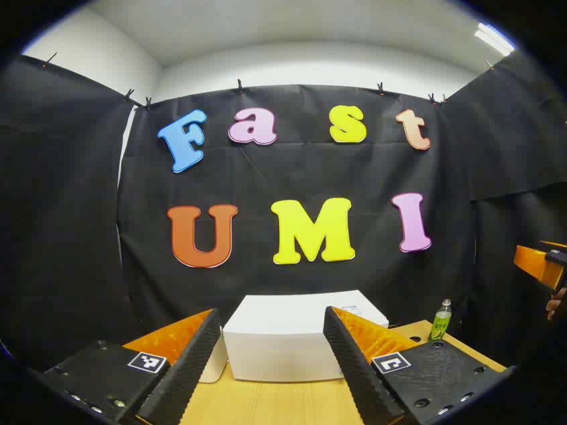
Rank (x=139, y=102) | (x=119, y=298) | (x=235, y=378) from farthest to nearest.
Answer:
(x=139, y=102)
(x=119, y=298)
(x=235, y=378)

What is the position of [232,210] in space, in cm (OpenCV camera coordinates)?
(-21.4, -1.2, 88.6)

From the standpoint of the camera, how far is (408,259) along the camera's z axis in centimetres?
83.0

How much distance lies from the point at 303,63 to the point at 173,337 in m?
1.887

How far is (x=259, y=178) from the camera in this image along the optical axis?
914mm

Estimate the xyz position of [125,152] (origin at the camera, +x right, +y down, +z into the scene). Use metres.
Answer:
(-0.798, -0.353, 0.840)

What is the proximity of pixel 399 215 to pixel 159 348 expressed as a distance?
979 mm

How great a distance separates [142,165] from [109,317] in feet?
2.797

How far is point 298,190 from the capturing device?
91.2 centimetres

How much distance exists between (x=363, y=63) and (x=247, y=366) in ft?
6.701

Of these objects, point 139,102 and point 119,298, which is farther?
point 139,102

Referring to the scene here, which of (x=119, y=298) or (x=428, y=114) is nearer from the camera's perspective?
(x=119, y=298)

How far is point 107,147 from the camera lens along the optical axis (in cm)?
71.4

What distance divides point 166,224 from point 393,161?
1.089 metres

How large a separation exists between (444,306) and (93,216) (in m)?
1.397

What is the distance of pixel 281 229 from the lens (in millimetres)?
881

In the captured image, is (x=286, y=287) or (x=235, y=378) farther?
(x=286, y=287)

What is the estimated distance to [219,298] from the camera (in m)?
0.818

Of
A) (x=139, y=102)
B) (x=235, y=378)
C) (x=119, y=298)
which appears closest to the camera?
(x=235, y=378)

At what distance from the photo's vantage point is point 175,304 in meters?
0.796

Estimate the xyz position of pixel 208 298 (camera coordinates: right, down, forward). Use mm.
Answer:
(-317, 419, 813)

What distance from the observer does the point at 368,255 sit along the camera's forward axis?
33.17 inches

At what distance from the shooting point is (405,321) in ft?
2.588
